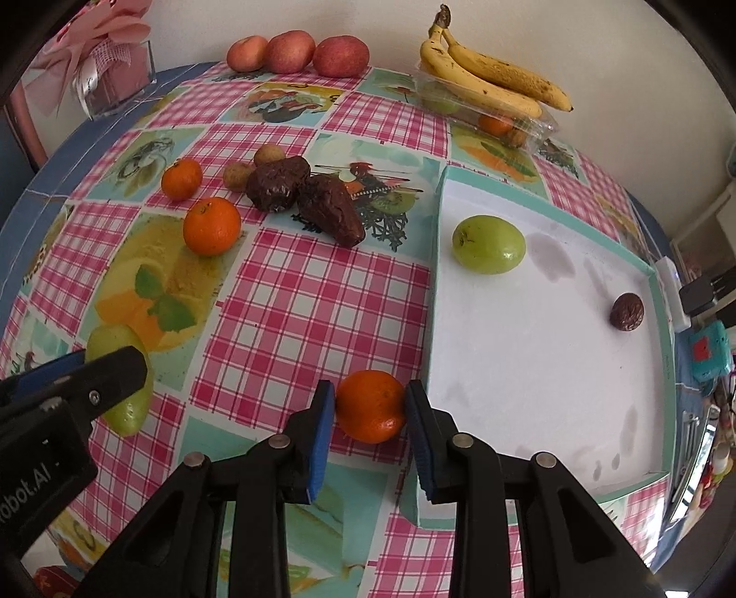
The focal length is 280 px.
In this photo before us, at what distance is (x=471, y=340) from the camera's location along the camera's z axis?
16.4cm

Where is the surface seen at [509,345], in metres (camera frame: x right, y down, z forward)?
(0.092, 0.019, 0.166)

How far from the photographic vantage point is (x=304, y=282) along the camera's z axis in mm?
165

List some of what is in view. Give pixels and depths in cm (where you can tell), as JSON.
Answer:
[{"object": "white tray", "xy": [529, 368], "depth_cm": 16.2}, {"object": "dark passion fruit", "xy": [626, 311]}, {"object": "green fruit", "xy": [488, 244], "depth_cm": 15.3}, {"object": "mandarin", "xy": [370, 405], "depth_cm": 11.6}, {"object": "pink gift box", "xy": [115, 69]}]

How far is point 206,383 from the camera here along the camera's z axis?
0.442ft

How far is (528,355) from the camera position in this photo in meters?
0.165

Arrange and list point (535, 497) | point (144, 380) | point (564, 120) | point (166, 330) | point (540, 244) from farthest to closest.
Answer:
point (564, 120), point (540, 244), point (166, 330), point (144, 380), point (535, 497)

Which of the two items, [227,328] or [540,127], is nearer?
[227,328]

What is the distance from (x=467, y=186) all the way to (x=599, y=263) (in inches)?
6.62

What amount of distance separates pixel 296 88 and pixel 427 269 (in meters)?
0.288

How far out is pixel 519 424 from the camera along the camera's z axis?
5.82 inches

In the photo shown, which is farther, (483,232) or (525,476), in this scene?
(483,232)

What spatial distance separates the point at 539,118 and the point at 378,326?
333 millimetres

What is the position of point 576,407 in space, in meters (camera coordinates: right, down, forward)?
(0.152, 0.067, 0.156)

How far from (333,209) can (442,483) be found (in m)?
0.149

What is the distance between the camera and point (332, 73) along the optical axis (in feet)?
0.913

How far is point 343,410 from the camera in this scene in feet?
0.394

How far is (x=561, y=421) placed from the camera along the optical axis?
151mm
